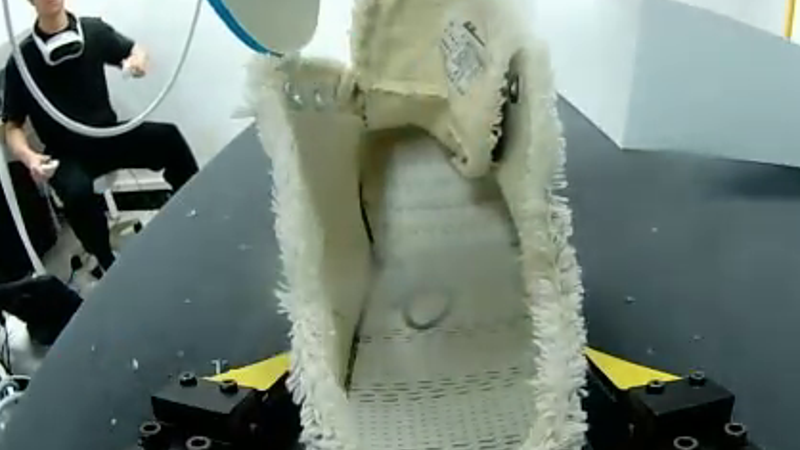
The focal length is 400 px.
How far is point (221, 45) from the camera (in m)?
1.39
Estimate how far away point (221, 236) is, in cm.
20.2
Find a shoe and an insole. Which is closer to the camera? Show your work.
Shoe: at (429, 295), depth ≈ 14.8 cm
Insole: at (441, 393), depth ≈ 11.5 cm
Depths: 11.5 < 14.8
Closer to the camera: insole
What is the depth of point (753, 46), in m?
0.28
